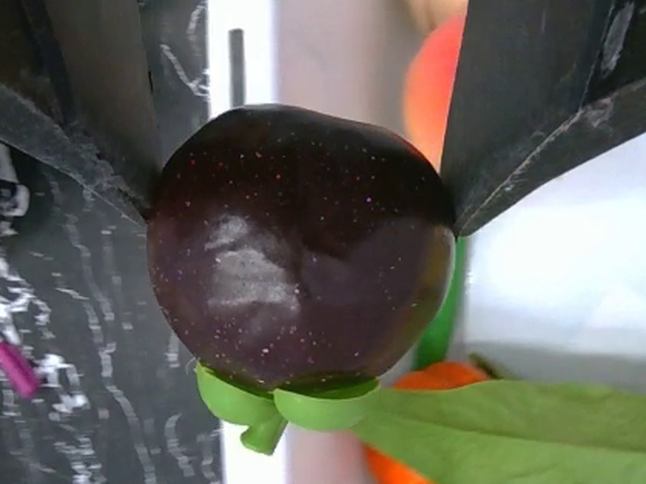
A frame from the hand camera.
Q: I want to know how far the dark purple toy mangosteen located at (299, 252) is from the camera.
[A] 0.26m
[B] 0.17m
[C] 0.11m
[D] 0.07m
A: [C]
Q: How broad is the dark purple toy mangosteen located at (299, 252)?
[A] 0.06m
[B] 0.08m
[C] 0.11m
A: [A]
